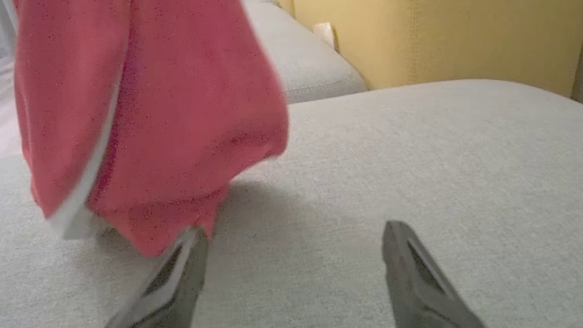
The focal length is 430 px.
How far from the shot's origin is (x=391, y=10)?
0.693m

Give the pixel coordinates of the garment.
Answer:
(164, 80)

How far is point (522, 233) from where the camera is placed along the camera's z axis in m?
0.265

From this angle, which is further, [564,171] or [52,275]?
[564,171]

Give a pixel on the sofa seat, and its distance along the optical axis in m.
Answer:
(560, 220), 0.273 m

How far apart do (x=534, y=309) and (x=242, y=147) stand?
186mm

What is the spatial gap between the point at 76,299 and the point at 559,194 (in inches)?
12.66

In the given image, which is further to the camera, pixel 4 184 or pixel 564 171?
pixel 4 184

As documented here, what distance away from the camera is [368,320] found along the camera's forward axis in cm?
21.9

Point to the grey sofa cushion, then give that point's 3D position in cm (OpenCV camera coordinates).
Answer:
(516,202), at (15.3, 2.6, 29.3)

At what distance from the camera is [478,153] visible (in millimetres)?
358

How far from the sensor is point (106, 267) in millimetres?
268

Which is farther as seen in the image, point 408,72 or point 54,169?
point 408,72

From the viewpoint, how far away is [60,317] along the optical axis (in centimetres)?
23.6

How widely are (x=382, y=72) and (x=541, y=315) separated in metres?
0.595

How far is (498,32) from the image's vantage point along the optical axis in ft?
2.174

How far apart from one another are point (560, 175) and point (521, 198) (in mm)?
50

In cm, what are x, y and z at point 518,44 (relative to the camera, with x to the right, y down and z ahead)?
(34.6, -18.2, 67.5)

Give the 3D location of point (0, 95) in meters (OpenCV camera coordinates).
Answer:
(-1.657, -0.391, 2.467)

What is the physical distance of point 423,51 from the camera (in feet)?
2.222
